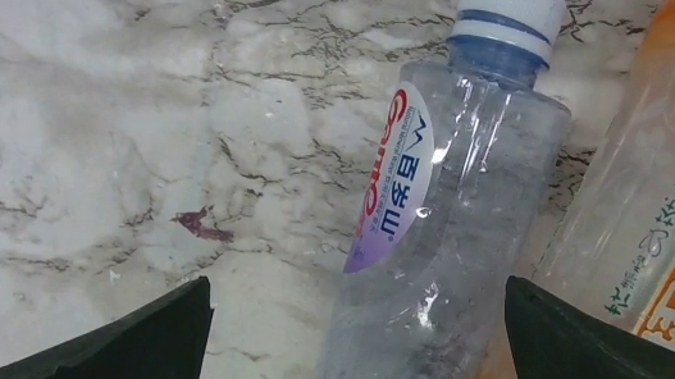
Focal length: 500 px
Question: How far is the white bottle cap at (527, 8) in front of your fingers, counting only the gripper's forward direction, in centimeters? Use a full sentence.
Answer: The approach-axis offset between the TCP and the white bottle cap at (527, 8) is 5.9 centimeters.

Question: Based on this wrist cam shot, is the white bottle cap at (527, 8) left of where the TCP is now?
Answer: no

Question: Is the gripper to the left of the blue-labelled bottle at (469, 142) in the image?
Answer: yes

